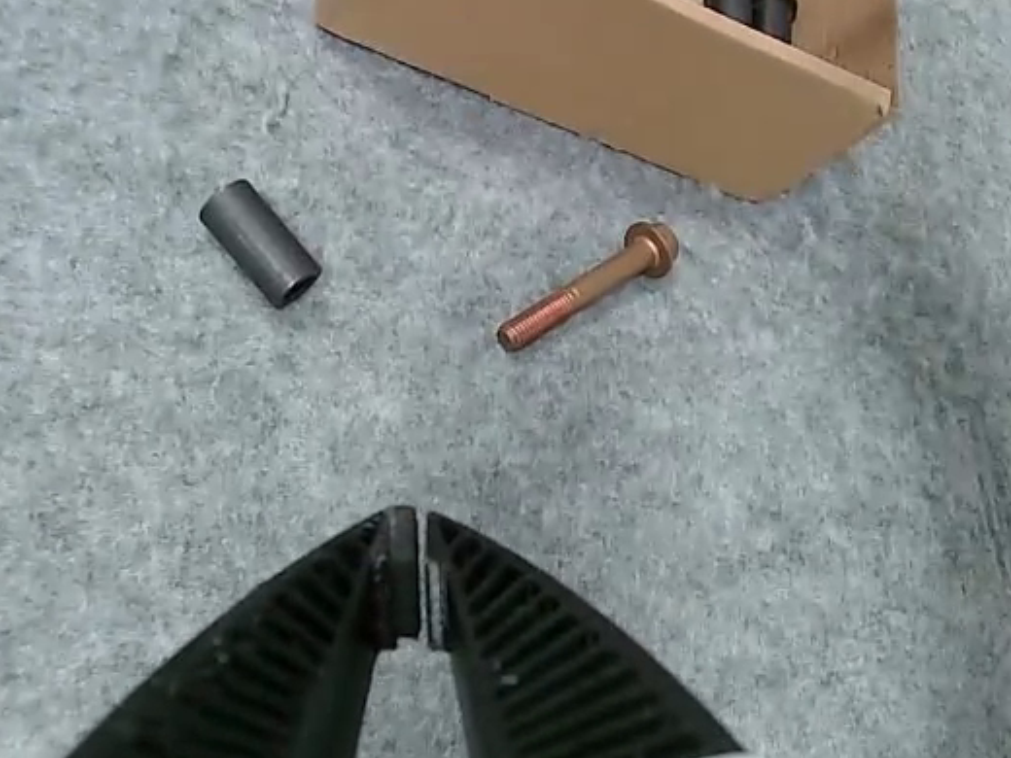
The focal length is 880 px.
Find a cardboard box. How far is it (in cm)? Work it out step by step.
Pixel: (595, 68)
Edge pixels: (411, 66), (897, 66)
Size in the image = 897 − 411 = 486 px
True size ≈ 15.4 cm
Distance from the camera = focal length × true size / size in the image = 880 × 15.4 / 486 = 27.9 cm
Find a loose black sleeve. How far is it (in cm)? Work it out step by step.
Pixel: (261, 241)
Edge pixels: (216, 191), (302, 294)
Size in the image = √((302 − 216)² + (294 − 191)²) = 134 px
True size ≈ 3.7 cm
Distance from the camera = focal length × true size / size in the image = 880 × 3.7 / 134 = 24.3 cm
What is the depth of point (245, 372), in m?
0.241
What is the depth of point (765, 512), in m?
0.281
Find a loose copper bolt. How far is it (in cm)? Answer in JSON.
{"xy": [590, 290], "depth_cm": 27.5}
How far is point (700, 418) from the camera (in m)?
0.288
